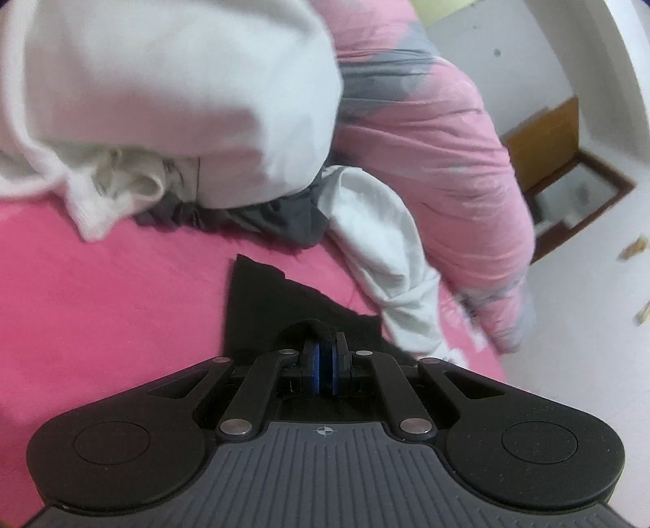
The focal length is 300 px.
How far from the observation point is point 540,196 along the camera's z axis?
2.296 m

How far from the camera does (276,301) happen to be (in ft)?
0.674

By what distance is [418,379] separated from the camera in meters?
0.091

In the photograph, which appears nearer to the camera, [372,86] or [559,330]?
[372,86]

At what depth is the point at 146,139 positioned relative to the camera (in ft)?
0.463

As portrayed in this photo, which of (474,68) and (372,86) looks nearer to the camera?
(372,86)

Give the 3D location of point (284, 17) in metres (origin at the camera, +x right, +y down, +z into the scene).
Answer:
(-0.025, -0.149, 0.134)

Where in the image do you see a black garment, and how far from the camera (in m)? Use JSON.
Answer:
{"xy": [260, 297], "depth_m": 0.200}

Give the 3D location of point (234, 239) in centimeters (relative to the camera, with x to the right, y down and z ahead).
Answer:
(-7.1, -2.2, 22.8)

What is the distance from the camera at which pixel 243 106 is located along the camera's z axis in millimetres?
140

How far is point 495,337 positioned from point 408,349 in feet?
2.368

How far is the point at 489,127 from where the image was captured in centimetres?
44.6

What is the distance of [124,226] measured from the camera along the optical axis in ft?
0.501

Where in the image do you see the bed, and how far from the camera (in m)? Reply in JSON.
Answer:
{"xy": [102, 284], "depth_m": 0.122}

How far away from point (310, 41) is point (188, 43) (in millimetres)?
98

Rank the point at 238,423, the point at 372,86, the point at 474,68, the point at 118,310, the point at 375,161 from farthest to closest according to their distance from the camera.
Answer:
the point at 474,68 → the point at 375,161 → the point at 372,86 → the point at 118,310 → the point at 238,423

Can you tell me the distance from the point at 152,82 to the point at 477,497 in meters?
0.180

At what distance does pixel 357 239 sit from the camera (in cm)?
32.9

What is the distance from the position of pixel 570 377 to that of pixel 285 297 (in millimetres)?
1746
